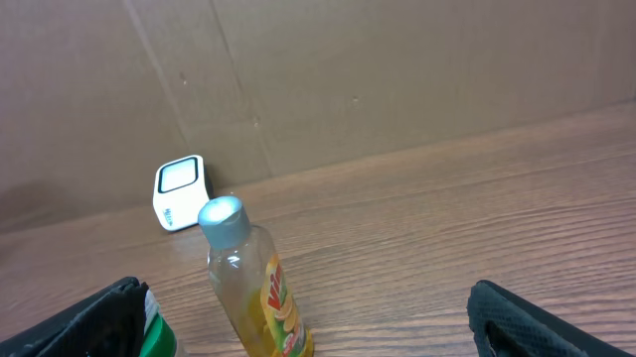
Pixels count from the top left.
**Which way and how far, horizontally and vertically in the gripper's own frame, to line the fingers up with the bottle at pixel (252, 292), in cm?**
Left: 4.4 centimetres; down: 9.3 centimetres.

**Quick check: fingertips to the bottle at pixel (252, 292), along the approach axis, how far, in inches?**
About 3.8 inches.

